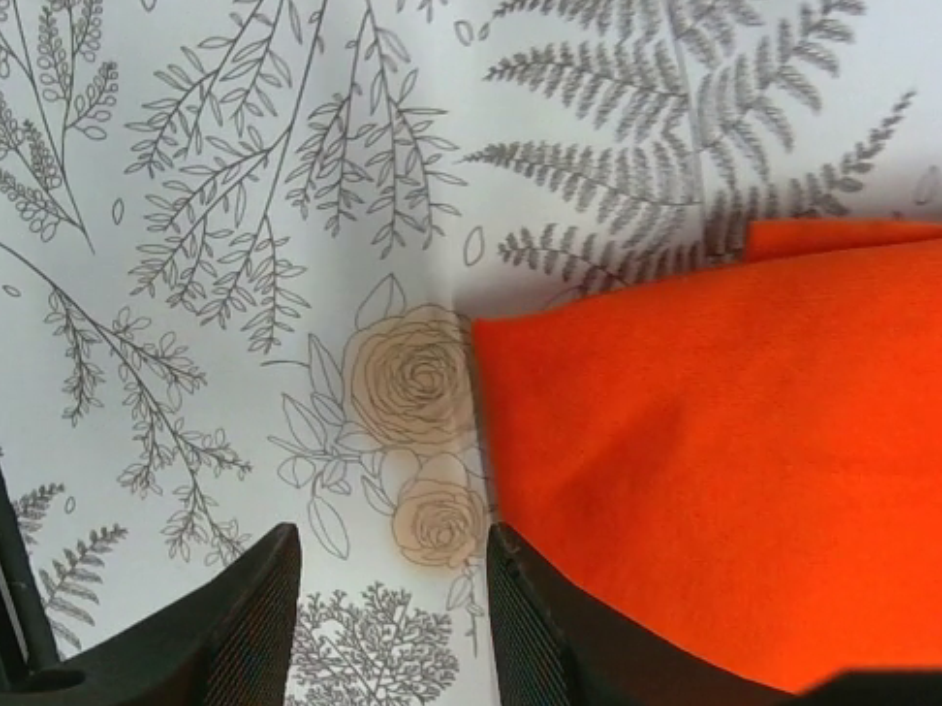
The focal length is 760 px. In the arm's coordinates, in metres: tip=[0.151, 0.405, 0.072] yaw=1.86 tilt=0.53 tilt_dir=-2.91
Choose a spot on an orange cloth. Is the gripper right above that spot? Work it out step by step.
Orange cloth: at (760, 452)
Where the gripper would land: (387, 446)
Error right in the image ≈ 0.081 m
Error up in the image ≈ 0.009 m
Image right, in the arm's axes = (cos(yaw), sin(yaw)) = (cos(1.86), sin(1.86)) = (-0.285, 0.958)
Image up, in the arm's axes = (-sin(yaw), cos(yaw)) = (-0.958, -0.285)
Move = error right * image right + error up * image up = 0.081 * (-0.285, 0.958) + 0.009 * (-0.958, -0.285) = (-0.032, 0.075) m
New position = tip + move = (0.151, 0.405) + (-0.032, 0.075) = (0.119, 0.480) m
Length of the move = sqrt((-0.032)^2 + 0.075^2) = 0.082 m
Lined up (within 0.02 m)? 0.082 >= 0.02, so no
